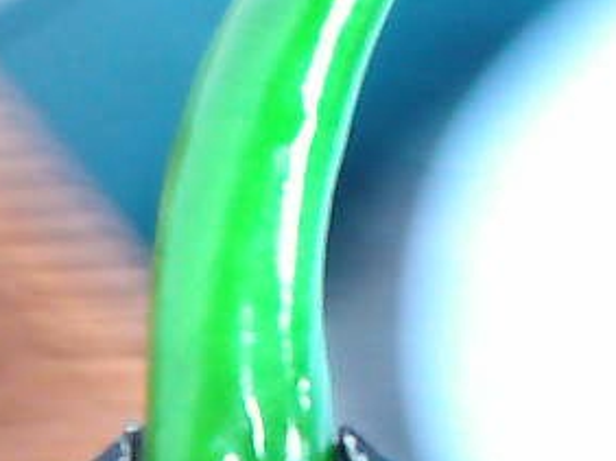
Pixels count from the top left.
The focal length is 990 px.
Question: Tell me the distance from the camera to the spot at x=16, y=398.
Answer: 30.1 centimetres.

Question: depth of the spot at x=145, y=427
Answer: 10.4 centimetres.

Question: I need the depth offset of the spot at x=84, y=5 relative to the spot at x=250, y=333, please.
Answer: 26.7 centimetres.

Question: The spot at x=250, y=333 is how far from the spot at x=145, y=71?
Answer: 27.5 centimetres.

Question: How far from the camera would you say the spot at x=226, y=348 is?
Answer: 10.1 centimetres.

